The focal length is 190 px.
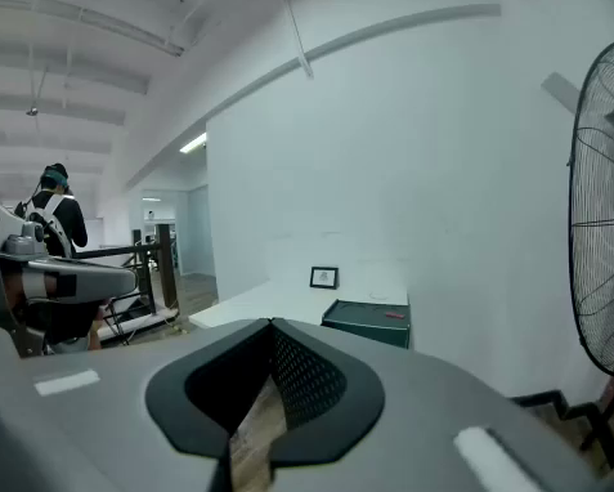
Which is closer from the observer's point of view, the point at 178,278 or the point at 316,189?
the point at 316,189

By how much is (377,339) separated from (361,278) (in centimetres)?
50.3

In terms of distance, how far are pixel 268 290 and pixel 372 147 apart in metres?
0.902

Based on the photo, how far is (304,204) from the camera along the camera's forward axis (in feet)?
3.454

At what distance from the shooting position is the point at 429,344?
854 mm

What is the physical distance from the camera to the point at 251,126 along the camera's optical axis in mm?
1134

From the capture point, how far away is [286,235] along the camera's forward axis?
1128mm

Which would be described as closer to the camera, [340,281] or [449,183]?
[449,183]

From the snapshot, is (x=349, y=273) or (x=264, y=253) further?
(x=264, y=253)

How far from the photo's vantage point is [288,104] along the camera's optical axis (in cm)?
99.7

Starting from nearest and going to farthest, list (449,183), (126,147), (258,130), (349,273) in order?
(449,183) < (349,273) < (258,130) < (126,147)

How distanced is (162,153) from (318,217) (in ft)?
6.810

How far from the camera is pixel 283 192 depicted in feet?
3.600

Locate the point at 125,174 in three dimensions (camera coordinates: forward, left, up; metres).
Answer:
(2.347, 3.127, 1.204)

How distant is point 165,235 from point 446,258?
2.682 m

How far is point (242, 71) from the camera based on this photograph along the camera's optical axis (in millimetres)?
1035

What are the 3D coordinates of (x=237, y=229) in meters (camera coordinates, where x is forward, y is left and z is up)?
(1.297, 0.486, 0.110)

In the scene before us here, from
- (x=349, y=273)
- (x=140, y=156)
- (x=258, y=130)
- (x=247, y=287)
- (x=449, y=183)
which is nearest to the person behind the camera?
(x=449, y=183)

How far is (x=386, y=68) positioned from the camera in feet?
2.433

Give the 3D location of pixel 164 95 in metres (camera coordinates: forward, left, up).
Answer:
(1.581, 1.717, 1.858)

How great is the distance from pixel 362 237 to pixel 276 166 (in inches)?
25.31

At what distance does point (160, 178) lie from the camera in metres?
3.397

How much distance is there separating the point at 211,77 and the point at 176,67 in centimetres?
102.7
